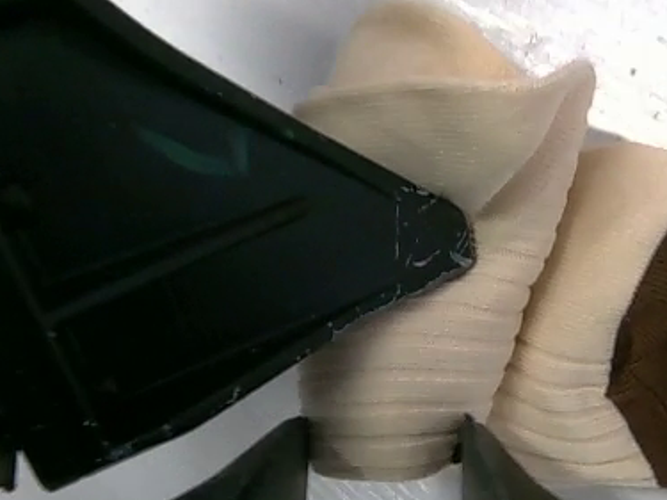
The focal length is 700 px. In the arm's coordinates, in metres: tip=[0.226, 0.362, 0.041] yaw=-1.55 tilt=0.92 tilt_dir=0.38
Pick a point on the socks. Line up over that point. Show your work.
Socks: at (447, 338)
Going straight down, the gripper lands at: (382, 439)
Gap right in the picture: about 0.016 m
Gap up in the picture: about 0.022 m
Picture right, in the arm's axes = (cos(yaw), sin(yaw)) = (cos(-1.55), sin(-1.55)) = (0.021, -1.000)
Picture up, in the arm's axes = (-sin(yaw), cos(yaw)) = (1.000, 0.021)
Move = gap right * picture right + gap up * picture up = 0.016 * (0.021, -1.000) + 0.022 * (1.000, 0.021) = (0.022, -0.016) m
Goal = tip + move = (0.226, 0.362) + (0.022, -0.016) = (0.248, 0.346) m
Length of the move = sqrt(0.022^2 + (-0.016)^2) = 0.027 m
Already lined up (within 0.02 m)? 0.027 >= 0.02, so no
